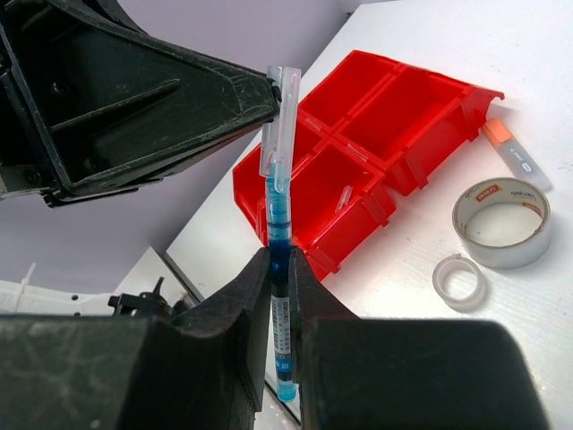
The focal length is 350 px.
Query: What distance is the spot at (55, 206) from the camera at? Roughly is fine. Answer in a sentence.
Result: The scene depth at the spot at (55, 206) is 135 millimeters.
Query: From the camera's point of view, is the spot at (1, 182) more than 200 millimeters away?
Result: No
Query: How far does the camera sit from the spot at (141, 399)? Roughly is fine. Answer in a sentence.
Result: The spot at (141, 399) appears at a camera distance of 30 millimeters.
Query: From the spot at (246, 414), how far is the spot at (525, 27)? Roughly is fine. Answer in a sentence.
Result: Between the spot at (246, 414) and the spot at (525, 27), the distance is 628 millimeters.
Query: which is nearer, the spot at (421, 270) or the spot at (246, 414)
Answer in a sentence.
Result: Between the spot at (421, 270) and the spot at (246, 414), the one closer to the camera is the spot at (246, 414).
Query: From the spot at (421, 270), how far is the spot at (205, 37)? Roughly is fine. Answer in a sentence.
Result: The spot at (205, 37) lies at a distance from the spot at (421, 270) of about 577 millimeters.
Query: How far is the spot at (141, 399) located from the spot at (55, 206)? Roughly is fine. Answer in a sentence.
Result: The distance from the spot at (141, 399) to the spot at (55, 206) is 133 millimeters.
